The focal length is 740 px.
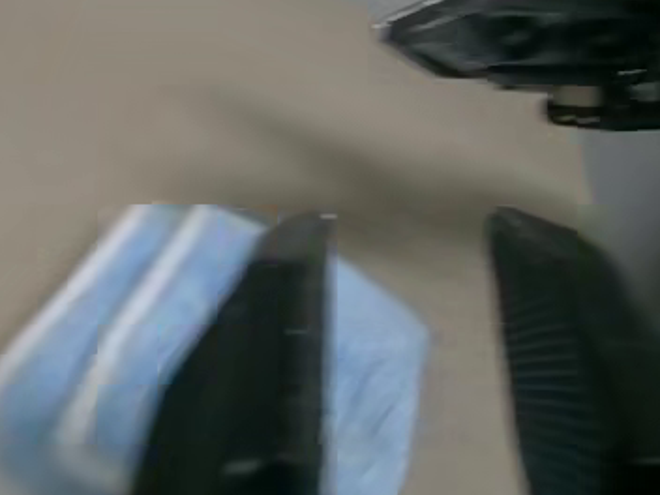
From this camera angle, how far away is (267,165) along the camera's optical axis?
393 millimetres

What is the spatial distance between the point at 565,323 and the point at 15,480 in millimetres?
173

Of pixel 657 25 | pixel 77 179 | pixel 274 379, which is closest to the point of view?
pixel 274 379

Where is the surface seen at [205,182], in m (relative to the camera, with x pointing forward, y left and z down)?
(0.359, 0.060, -0.032)

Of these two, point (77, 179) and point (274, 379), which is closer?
point (274, 379)

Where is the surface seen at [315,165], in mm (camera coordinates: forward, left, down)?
(410, 8, -46)

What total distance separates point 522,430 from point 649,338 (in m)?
0.02

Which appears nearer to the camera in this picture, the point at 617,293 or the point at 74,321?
the point at 617,293

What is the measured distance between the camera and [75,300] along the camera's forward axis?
0.26 metres

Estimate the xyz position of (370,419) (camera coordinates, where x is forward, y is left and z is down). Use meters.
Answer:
(0.264, -0.014, 0.059)

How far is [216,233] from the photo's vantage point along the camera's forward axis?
314mm

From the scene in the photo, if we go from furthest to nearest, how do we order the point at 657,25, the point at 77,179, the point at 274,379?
the point at 77,179 → the point at 657,25 → the point at 274,379

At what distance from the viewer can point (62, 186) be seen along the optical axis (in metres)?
0.32

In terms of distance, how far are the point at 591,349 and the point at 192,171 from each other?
313 mm

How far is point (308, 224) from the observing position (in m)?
0.09

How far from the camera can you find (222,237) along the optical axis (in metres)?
0.31

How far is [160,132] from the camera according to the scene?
1.260ft

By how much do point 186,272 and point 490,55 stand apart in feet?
0.46

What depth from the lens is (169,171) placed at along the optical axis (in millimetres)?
356

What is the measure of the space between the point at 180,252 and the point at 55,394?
8.7 centimetres

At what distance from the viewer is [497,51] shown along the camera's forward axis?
0.779 ft

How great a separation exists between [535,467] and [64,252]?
9.57 inches

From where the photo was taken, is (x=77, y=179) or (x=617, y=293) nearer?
(x=617, y=293)
